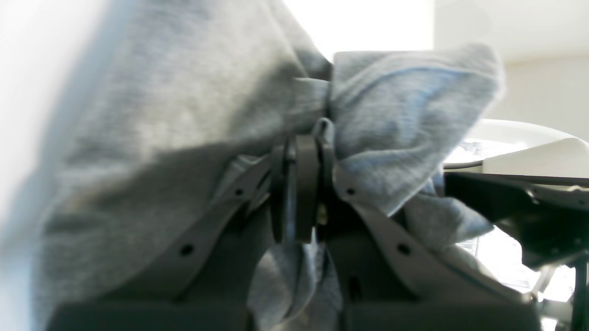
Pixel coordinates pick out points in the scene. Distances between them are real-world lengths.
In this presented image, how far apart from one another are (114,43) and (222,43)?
1.61 inches

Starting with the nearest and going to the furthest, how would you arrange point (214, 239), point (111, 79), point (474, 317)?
point (474, 317), point (214, 239), point (111, 79)

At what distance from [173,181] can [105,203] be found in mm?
23

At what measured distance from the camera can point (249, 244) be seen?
81 millimetres

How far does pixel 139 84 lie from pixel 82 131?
0.025m

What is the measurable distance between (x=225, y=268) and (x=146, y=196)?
0.161 ft

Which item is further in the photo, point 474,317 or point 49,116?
point 49,116

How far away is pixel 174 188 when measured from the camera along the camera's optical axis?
10.1 cm

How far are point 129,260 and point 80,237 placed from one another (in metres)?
0.018

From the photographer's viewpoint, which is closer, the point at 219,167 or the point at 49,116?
the point at 49,116

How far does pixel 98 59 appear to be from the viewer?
9.1cm

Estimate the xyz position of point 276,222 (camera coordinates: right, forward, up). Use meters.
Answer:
(-0.009, 0.096, -0.021)

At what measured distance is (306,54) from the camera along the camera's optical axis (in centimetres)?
15.0

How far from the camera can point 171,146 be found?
97 mm

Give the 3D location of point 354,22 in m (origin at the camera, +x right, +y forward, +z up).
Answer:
(0.055, 0.250, 0.146)

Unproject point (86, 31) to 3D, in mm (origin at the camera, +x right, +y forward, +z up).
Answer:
(-77, 88, 49)

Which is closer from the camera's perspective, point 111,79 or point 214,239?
point 214,239

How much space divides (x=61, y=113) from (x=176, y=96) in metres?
0.037

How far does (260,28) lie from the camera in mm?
124

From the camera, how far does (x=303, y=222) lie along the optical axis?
9.4cm

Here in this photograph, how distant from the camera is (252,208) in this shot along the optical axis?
0.080 metres

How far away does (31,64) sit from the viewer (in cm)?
7.8

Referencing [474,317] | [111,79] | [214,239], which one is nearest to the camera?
[474,317]
